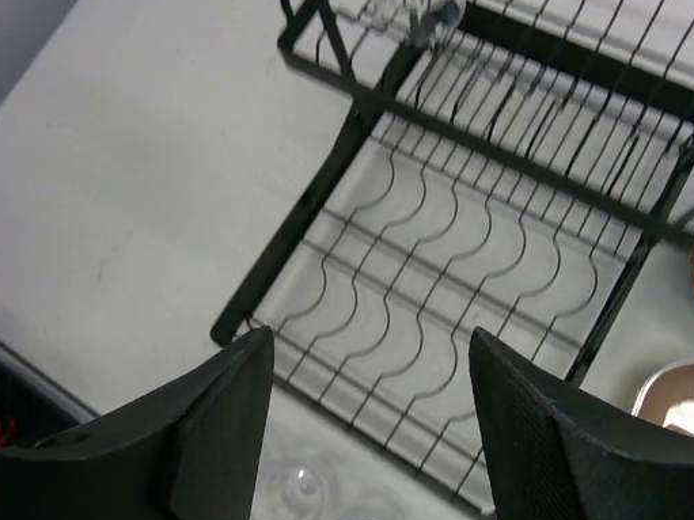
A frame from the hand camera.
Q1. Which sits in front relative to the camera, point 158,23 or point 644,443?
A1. It looks like point 644,443 is nearer.

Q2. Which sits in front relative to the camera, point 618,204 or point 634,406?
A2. It looks like point 618,204 is nearer.

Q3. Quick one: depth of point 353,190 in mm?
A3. About 546 mm.

